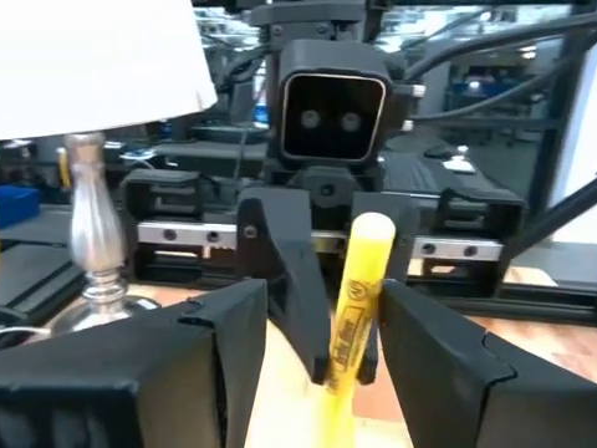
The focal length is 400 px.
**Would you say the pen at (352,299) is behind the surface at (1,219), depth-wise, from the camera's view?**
No

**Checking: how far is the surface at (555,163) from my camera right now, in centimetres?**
311.1 cm

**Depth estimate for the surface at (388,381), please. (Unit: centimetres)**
43.2 cm

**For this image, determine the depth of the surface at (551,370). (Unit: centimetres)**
6.4 cm

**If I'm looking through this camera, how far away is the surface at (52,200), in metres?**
3.563 m

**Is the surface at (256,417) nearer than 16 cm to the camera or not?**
No

